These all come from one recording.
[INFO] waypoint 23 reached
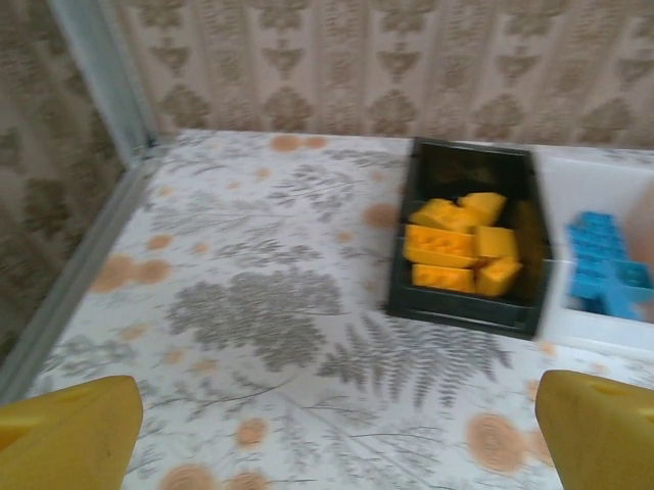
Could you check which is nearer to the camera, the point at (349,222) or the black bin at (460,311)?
black bin at (460,311)
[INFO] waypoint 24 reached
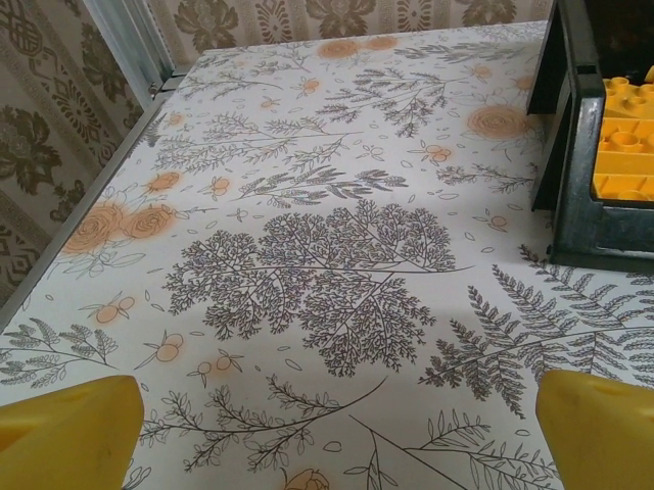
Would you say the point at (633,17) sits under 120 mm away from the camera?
no
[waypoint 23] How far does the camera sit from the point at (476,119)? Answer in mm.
532
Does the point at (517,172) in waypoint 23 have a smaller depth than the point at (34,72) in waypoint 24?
no
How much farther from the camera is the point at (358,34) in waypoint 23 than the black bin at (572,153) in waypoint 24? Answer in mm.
310
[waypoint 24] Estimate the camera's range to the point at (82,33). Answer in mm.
370
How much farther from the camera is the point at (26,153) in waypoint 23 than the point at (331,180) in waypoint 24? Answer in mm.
137
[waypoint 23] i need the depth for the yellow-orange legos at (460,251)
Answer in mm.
375
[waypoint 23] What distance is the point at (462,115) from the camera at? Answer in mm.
529
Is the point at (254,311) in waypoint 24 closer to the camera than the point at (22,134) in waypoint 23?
yes
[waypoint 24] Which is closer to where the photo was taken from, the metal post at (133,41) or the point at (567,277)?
point at (567,277)
